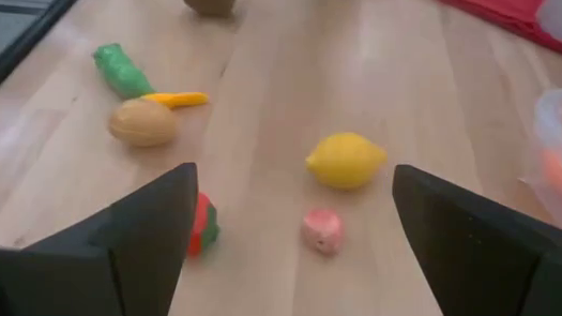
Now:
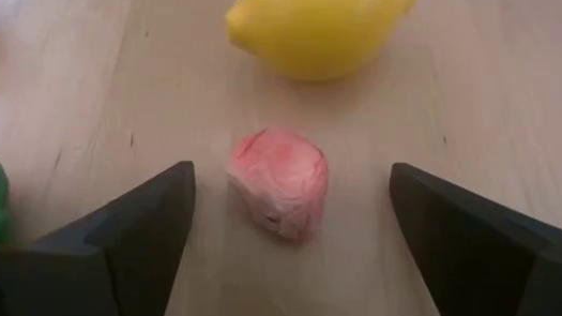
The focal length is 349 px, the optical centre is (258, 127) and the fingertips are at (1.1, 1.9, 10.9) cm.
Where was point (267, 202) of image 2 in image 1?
[320, 235]
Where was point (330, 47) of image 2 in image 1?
[348, 177]
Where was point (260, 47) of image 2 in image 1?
[320, 173]
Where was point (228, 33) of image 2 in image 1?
[306, 166]
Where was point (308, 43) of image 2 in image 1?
[339, 174]
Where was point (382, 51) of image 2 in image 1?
[373, 177]
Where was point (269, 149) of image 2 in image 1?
[321, 215]
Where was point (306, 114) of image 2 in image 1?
[336, 202]
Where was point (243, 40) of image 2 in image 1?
[313, 169]
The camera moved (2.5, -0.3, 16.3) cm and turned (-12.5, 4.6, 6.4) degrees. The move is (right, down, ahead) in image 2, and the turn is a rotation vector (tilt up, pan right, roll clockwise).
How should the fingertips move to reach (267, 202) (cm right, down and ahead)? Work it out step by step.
Same point in image 1: (320, 235)
Lens distortion: small
With the camera's turn undone = (320, 235) rotated by (12.5, -4.6, -6.4) degrees = (296, 149)
Disparity in y = 149 - 202 = -53 px
Pixels from centre = 149 - 127 = 22 px
Depth = (focal length * move down - pixels from centre * move ahead) / disparity = (349 * (-0.3) - 22 * 16.3) / (-53) = (-104.7 - 358.6) / (-53) = -463.3 / (-53) = 8.7 cm
Right of the camera = (x - centre x) * depth / focal length = (267 - 258) * 8.7 / 349 = 0.2 cm
Down from the camera = (y - centre y) * depth / focal length = (202 - 127) * 8.7 / 349 = 1.9 cm
Offset = (right, down, depth) - fingertips = (0.2, 1.9, 8.7) - (1.1, 1.9, 10.9) = (-0.9, 0.0, -2.2) cm
Between the fingers? yes
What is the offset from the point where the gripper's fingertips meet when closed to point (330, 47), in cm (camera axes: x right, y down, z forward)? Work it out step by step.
Same point in image 1: (348, 177)
Lens distortion: small
With the camera's turn undone = (348, 177) rotated by (12.5, -4.6, -6.4) degrees = (319, 92)
Disparity in y = 92 - 47 = 45 px
Pixels from centre = 92 - 127 = -35 px
Depth = (focal length * move down - pixels from centre * move ahead) / disparity = (349 * (-0.3) - (-35) * 16.3) / 45 = (-104.7 - (-570.5)) / 45 = 465.8 / 45 = 10.4 cm
Right of the camera = (x - centre x) * depth / focal length = (330 - 258) * 10.4 / 349 = 2.1 cm
Down from the camera = (y - centre y) * depth / focal length = (47 - 127) * 10.4 / 349 = -2.4 cm
Offset = (right, down, depth) - fingertips = (2.1, -2.4, 10.4) - (1.1, 1.9, 10.9) = (1.0, -4.3, -0.5) cm
Between the fingers? no
